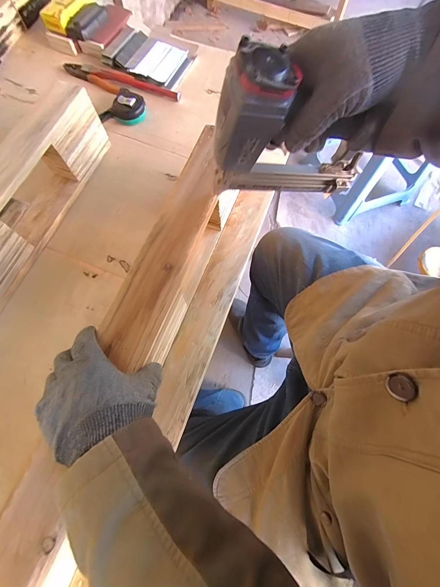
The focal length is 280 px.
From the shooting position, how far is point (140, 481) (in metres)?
0.213

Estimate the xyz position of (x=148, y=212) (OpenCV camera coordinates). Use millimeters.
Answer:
(-136, -153, 526)

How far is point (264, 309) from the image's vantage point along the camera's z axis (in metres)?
0.750

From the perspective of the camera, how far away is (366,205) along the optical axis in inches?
44.34

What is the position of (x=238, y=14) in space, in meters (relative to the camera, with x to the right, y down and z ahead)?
(0.092, -1.408, 1.401)

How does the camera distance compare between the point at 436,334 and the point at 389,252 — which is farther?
the point at 389,252

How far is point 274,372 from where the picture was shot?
100.8 centimetres

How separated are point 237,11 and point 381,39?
168.6 centimetres

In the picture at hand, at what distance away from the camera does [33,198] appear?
52.2cm

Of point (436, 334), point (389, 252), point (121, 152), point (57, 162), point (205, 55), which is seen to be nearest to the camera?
point (436, 334)

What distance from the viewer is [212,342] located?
1.425 ft

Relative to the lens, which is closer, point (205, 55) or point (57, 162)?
point (57, 162)

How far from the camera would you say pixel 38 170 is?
54.2cm

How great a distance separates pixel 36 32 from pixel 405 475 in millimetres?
1050

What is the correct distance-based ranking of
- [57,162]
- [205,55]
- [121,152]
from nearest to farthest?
[57,162] → [121,152] → [205,55]

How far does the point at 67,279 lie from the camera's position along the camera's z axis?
0.484 m

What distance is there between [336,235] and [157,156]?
891mm

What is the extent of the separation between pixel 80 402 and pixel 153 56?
75.5cm

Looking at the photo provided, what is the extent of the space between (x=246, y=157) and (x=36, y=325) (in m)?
0.411

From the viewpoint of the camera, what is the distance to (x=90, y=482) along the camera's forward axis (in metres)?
0.208

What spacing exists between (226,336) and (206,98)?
2.356ft

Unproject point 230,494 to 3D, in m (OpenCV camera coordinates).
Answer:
(0.016, 0.302, 0.415)
